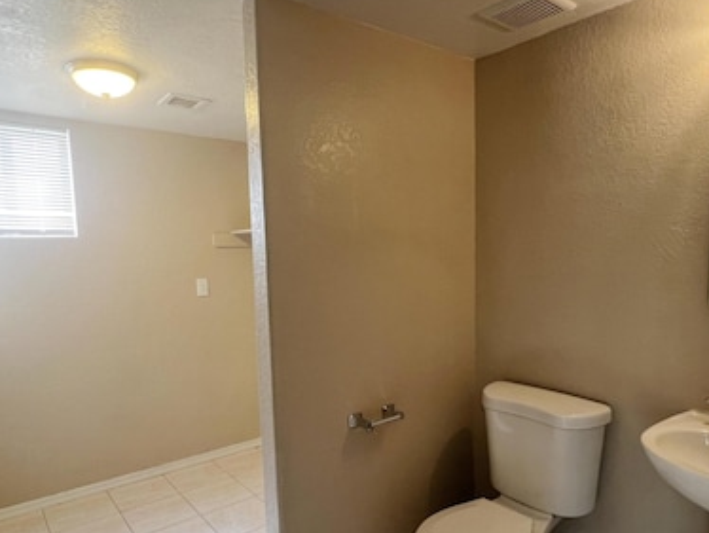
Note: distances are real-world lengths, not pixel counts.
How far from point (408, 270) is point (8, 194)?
2.19 metres

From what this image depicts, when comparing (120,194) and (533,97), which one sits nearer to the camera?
(533,97)

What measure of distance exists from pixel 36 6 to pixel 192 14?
464 mm

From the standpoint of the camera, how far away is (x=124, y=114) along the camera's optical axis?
2764mm

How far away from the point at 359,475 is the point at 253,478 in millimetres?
1466

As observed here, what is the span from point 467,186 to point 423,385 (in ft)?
2.78

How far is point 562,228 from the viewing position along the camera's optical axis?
180 cm

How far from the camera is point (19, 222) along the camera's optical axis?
2672mm

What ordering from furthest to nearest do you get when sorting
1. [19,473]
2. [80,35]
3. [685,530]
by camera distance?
[19,473]
[80,35]
[685,530]

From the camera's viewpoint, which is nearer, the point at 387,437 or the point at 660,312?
the point at 660,312

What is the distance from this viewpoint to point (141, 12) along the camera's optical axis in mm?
1662

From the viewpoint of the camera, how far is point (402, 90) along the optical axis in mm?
1872

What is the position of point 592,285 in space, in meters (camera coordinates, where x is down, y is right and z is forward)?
(0.07, 0.84, 1.72)

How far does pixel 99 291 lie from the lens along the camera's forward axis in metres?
2.90

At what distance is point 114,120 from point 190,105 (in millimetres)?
580

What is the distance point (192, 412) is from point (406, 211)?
2202mm

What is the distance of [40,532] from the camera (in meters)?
2.44

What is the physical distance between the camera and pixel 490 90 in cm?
204

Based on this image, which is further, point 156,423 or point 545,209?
point 156,423

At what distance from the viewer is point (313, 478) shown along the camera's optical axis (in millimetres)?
1637

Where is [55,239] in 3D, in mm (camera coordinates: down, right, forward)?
(-131, -1643, 2760)

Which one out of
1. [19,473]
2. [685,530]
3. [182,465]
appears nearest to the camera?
[685,530]

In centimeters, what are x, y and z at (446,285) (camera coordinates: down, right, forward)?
(9, 38, 203)
